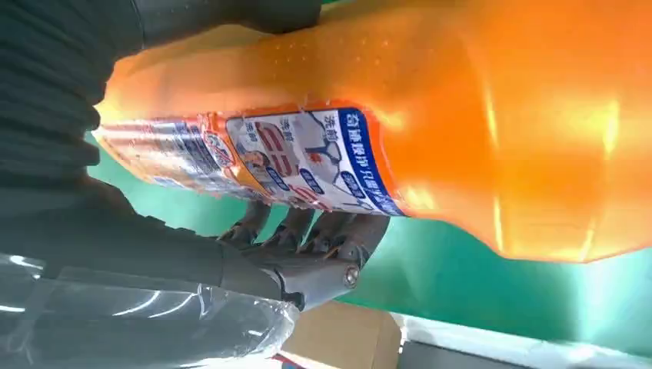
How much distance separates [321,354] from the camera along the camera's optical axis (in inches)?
23.96

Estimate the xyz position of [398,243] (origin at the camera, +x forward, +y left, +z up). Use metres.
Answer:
(0.348, -0.076, -0.059)

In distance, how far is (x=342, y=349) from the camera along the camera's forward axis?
60.3 cm

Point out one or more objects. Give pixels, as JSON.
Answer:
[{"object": "bottle", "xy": [430, 139]}]

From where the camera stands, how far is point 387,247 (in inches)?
14.42

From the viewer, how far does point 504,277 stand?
35.0 cm

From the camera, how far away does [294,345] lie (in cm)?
63.6

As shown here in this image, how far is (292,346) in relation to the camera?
2.088 feet

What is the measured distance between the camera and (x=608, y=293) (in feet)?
1.054

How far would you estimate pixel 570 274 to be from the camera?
30.7 centimetres

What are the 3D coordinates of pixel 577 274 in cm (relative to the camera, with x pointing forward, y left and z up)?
(30.3, -23.1, -8.1)
